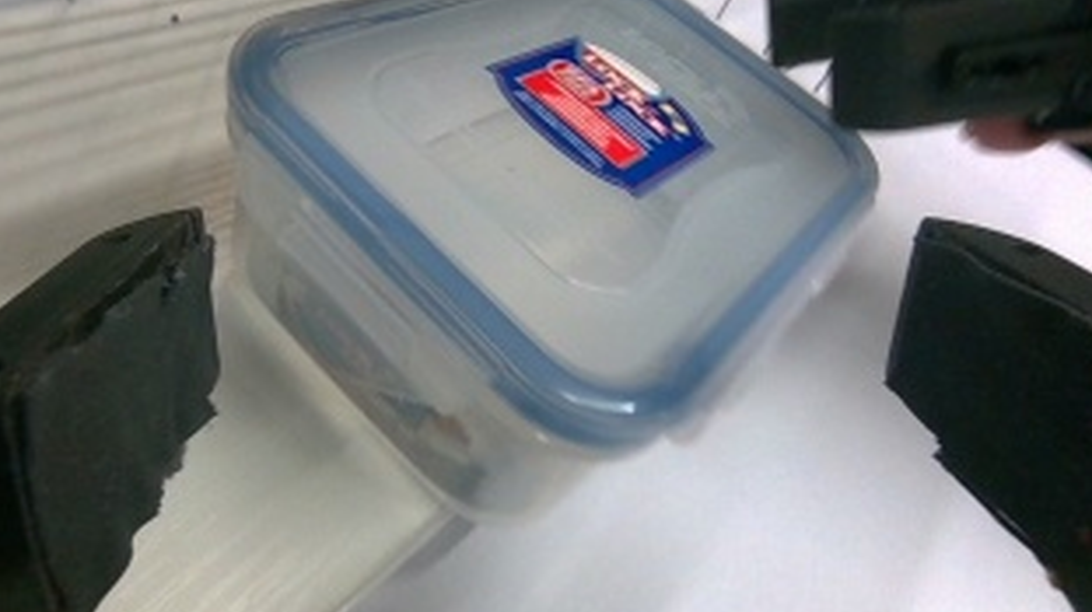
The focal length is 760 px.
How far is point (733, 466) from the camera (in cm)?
18.3
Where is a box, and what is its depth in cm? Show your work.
Pixel: (530, 208)
Edges: (337, 5), (723, 390)
Apparent span = √((723 - 337)² + (390 - 5)²) = 545 px
True span ≈ 9.5 cm
Depth = focal length × true span / apparent span = 760 × 9.5 / 545 = 13.2 cm
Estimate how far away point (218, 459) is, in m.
0.13
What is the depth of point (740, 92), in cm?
17.0
